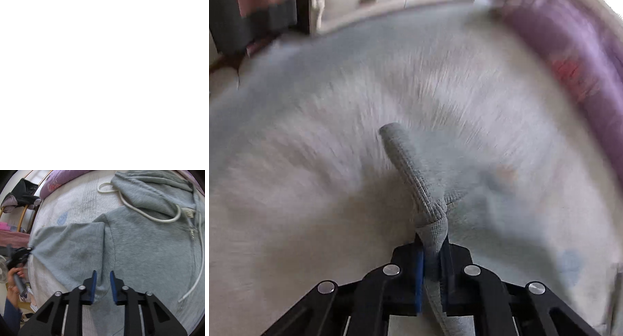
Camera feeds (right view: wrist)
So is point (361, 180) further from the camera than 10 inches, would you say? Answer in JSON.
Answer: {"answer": false}
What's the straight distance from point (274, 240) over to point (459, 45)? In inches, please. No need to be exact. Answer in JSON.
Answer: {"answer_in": 12}
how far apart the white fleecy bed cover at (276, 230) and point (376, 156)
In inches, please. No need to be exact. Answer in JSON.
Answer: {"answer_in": 4}
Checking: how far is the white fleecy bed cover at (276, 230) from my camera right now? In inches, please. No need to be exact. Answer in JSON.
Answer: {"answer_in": 5}
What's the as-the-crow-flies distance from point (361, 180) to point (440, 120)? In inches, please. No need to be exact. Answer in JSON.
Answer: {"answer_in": 4}
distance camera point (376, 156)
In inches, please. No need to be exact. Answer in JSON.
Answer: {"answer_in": 6}
